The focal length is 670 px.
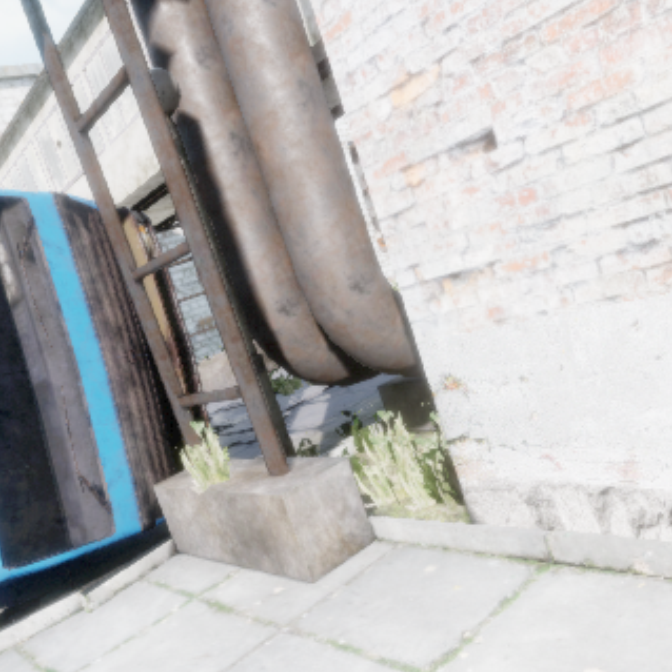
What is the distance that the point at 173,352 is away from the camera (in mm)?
6157

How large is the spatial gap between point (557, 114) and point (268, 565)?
2996 millimetres

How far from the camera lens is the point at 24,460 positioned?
591 cm

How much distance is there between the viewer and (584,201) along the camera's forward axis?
3077mm

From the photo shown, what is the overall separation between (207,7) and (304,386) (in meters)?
7.54

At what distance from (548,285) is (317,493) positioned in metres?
1.78

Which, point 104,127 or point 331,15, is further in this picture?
point 104,127

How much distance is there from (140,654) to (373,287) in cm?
285

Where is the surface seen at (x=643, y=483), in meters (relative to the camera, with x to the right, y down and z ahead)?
(1.38, 0.69, 3.23)

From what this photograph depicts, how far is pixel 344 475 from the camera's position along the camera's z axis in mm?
4237

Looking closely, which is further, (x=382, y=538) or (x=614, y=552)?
(x=382, y=538)

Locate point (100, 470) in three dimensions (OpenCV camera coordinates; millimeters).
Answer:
(-1873, 1069, 5027)

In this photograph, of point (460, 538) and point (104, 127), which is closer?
point (460, 538)

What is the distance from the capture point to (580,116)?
3.00 metres

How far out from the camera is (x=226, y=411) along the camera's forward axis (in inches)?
457

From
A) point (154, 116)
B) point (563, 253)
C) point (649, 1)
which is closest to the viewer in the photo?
point (649, 1)

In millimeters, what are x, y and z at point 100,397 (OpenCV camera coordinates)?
(-1912, 499, 5191)

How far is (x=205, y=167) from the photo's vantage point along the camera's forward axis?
5330 millimetres

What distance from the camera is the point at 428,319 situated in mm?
3819

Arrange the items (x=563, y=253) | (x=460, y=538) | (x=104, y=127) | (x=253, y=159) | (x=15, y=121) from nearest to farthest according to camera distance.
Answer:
(x=563, y=253) < (x=460, y=538) < (x=253, y=159) < (x=104, y=127) < (x=15, y=121)

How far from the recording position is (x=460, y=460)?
155 inches

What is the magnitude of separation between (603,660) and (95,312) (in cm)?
433

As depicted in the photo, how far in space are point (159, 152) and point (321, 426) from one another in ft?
15.7
